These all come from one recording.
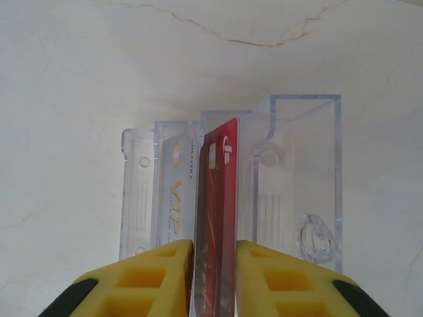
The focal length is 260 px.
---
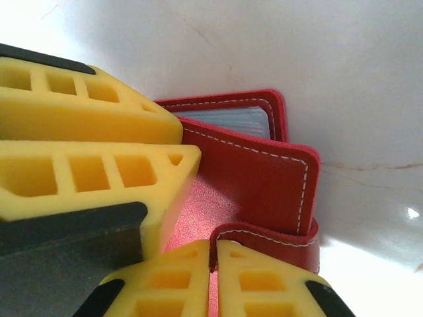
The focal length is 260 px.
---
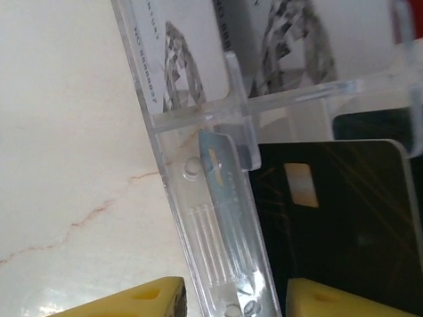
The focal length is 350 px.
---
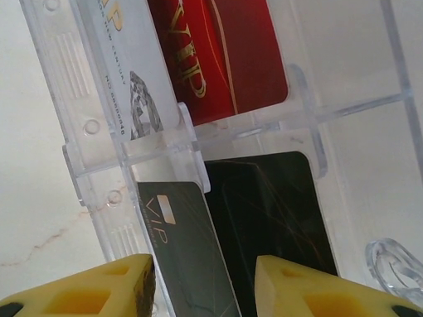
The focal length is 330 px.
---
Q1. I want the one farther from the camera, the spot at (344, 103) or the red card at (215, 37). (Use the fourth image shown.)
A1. My answer is the spot at (344, 103).

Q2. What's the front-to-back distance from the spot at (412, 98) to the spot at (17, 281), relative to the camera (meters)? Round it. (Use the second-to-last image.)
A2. Looks like 0.07 m.

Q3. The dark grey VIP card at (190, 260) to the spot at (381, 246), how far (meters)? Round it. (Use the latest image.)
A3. Straight line: 0.12 m.

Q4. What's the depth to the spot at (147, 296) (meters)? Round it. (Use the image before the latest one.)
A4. About 0.08 m.

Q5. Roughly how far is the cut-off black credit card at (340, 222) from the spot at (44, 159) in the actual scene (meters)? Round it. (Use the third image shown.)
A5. That's roughly 0.10 m.

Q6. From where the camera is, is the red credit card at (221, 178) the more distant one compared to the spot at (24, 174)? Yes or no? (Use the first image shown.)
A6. no

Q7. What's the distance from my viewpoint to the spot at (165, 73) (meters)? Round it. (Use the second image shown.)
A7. Close to 0.11 m.

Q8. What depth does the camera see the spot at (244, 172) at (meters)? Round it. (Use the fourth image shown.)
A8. Depth: 0.09 m.

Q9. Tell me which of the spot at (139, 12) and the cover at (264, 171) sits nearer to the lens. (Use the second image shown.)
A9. The cover at (264, 171) is the nearer one.

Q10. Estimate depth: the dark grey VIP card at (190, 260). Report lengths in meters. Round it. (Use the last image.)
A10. Approximately 0.10 m.

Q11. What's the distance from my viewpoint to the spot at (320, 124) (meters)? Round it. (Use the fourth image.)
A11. The depth is 0.17 m.

